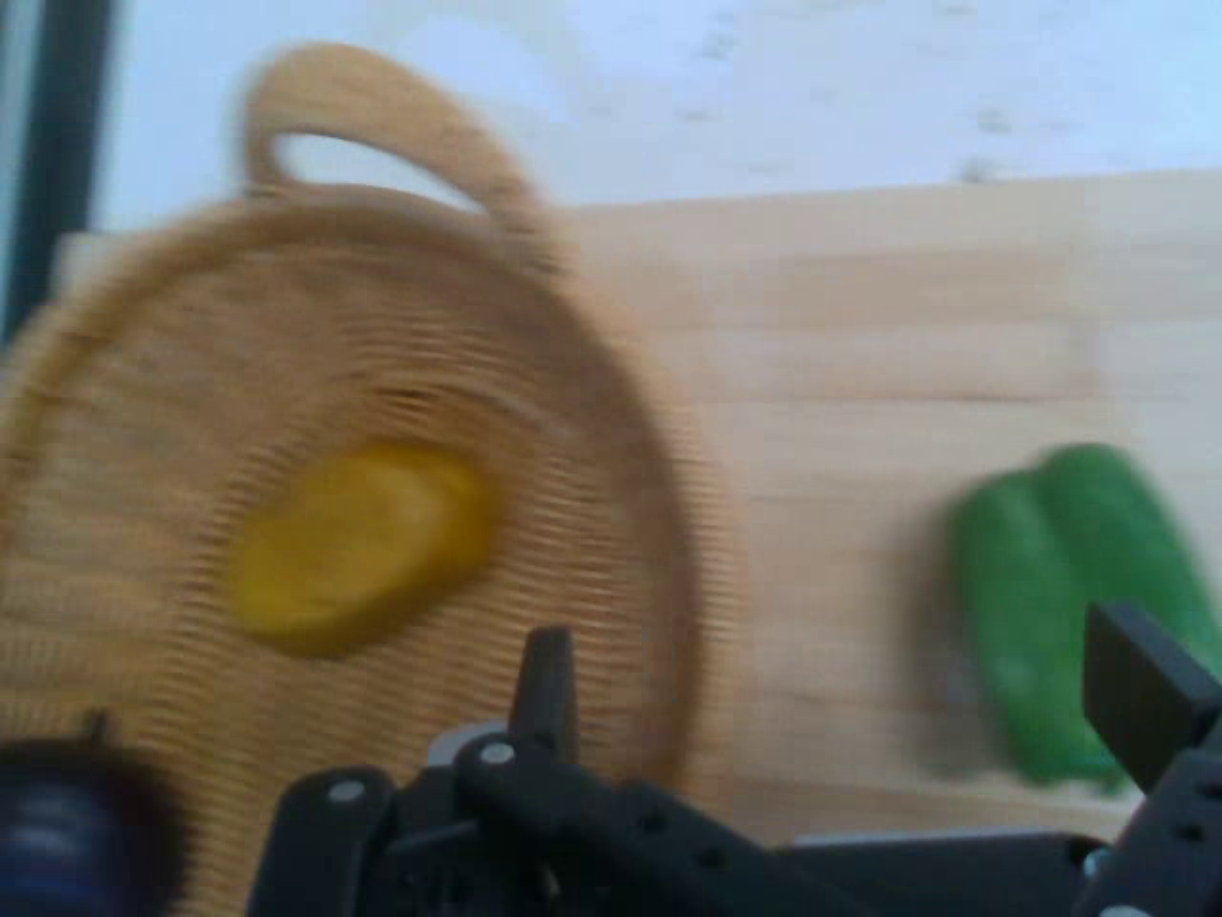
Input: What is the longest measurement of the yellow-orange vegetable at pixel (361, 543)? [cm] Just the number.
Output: 8.8
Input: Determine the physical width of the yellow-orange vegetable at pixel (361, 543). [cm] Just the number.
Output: 6.1
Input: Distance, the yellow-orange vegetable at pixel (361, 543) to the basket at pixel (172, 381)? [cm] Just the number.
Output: 11.1
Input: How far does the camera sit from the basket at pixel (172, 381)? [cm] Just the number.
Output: 40.6
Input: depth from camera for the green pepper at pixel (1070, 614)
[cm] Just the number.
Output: 28.6
